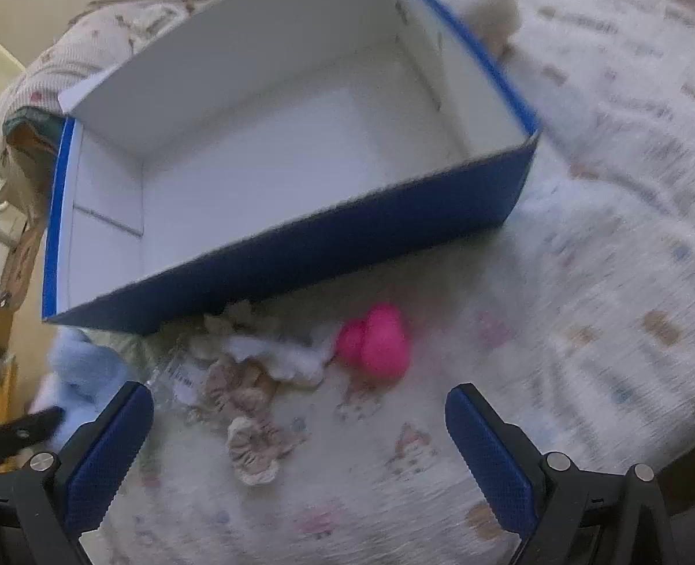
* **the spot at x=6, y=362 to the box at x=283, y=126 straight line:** 1989 mm.
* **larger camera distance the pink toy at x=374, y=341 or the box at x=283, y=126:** The box.
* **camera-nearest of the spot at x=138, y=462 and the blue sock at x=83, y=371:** The blue sock at x=83, y=371.
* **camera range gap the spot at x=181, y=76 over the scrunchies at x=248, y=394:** 67 mm.
